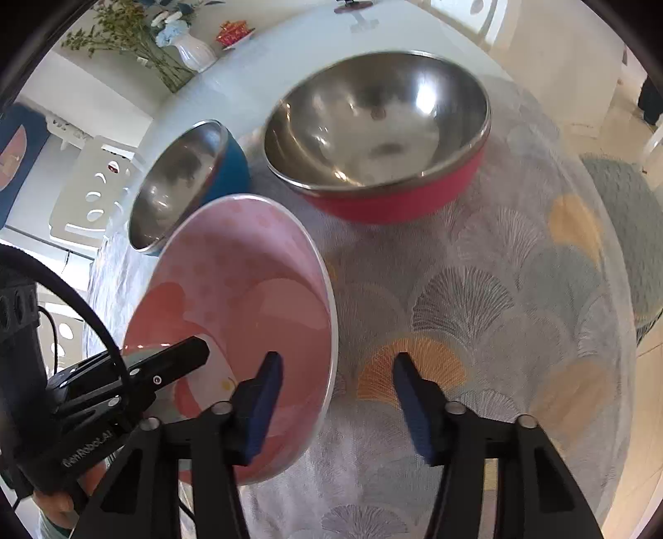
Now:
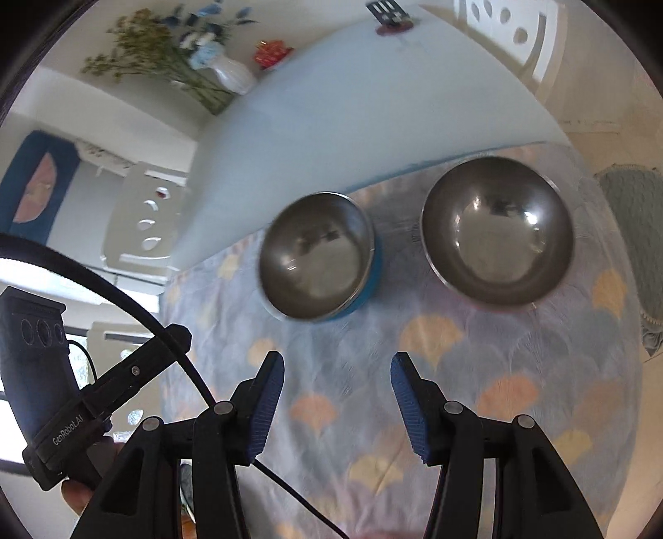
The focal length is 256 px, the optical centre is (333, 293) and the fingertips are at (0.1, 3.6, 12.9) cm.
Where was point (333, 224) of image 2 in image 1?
[203, 154]
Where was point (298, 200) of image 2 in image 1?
[178, 136]
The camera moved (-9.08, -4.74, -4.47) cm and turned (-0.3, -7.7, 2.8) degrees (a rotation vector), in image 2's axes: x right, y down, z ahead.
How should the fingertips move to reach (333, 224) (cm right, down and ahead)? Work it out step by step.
Same point in image 1: (203, 154)
Lens distortion: too large to triangulate
Estimated depth ≈ 23.2 cm
Right of the camera ≈ 0.0 cm
Down from the camera ≈ -6.5 cm
From the fingertips = (right, down, depth) - fingertips = (0.0, -6.5, 23.2) - (0.1, 3.6, 12.9) = (-0.1, -10.1, 10.3) cm
If I closed now, would that point be between the fingertips? no
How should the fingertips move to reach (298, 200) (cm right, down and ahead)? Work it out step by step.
Same point in image 1: (178, 136)
Lens distortion: too large to triangulate
Estimated depth ≈ 23.0 cm
Right of the camera ≈ -3.3 cm
Down from the camera ≈ -8.9 cm
From the fingertips = (right, down, depth) - fingertips = (-3.3, -8.9, 23.0) - (0.1, 3.6, 12.9) = (-3.4, -12.5, 10.1) cm
If I closed now, would that point be between the fingertips? no
